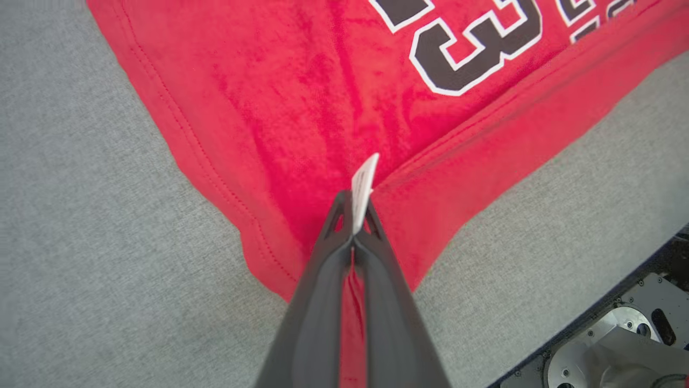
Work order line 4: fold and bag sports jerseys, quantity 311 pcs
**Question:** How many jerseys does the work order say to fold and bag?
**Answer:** 311 pcs

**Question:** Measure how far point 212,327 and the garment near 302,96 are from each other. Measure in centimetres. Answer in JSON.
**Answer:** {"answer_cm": 12.6}

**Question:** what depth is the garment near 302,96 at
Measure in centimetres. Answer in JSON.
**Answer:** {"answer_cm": 13.5}

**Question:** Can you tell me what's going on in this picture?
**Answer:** A dark two-fingered gripper is at a small white tag on a piece of red fabric with black and white numbers, spread over a grey surface.

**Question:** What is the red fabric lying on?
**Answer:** A grey, fabric-like surface

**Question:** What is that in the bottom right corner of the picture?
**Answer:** Part of a metal machine with a round plate

